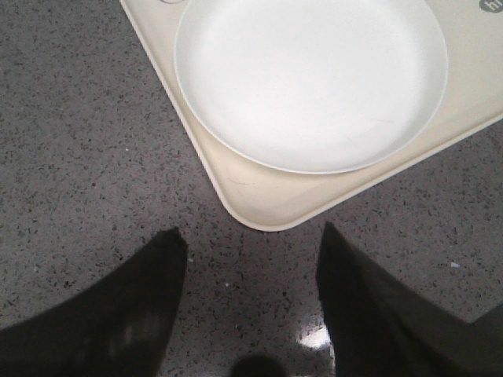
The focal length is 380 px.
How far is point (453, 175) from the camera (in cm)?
25.2
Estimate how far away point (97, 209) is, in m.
0.24
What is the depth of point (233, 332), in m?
0.22
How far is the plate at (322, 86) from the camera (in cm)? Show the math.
True span ≈ 17.6 cm
Edge pixels: (180, 86), (445, 86)
Span in the image = 445 − 180 = 265 px
Depth = focal length × true span / span in the image = 380 × 17.6 / 265 = 25.2 cm
